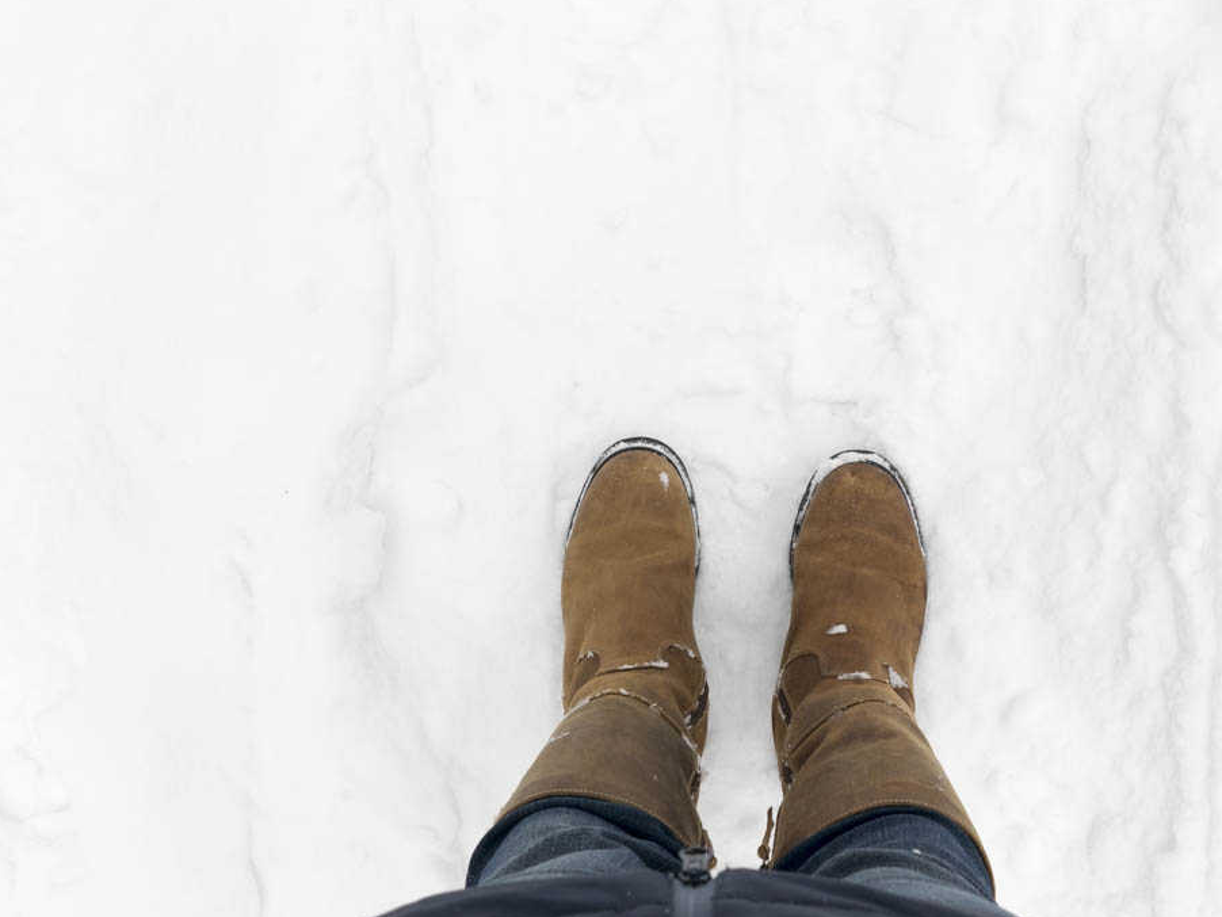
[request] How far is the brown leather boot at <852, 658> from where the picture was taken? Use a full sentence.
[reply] From the lens, the brown leather boot at <852, 658> is about 37.1 inches away.
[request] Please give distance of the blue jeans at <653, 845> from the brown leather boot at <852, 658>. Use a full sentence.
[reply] distance from the blue jeans at <653, 845> to the brown leather boot at <852, 658> is roughly 9.4 inches
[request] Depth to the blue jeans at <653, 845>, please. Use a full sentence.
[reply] The camera sees the blue jeans at <653, 845> at a depth of 30.3 inches.
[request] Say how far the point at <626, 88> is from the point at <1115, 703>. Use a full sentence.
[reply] As the crow flies, the point at <626, 88> to the point at <1115, 703> is 23.5 inches.
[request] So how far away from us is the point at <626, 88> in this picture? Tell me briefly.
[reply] The point at <626, 88> is at a depth of 38.0 inches.
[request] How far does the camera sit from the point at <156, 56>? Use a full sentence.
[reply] In this image, the depth of the point at <156, 56> is roughly 37.9 inches.
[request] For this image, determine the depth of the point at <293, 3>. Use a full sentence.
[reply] The distance from the camera to the point at <293, 3> comes out to 37.9 inches.
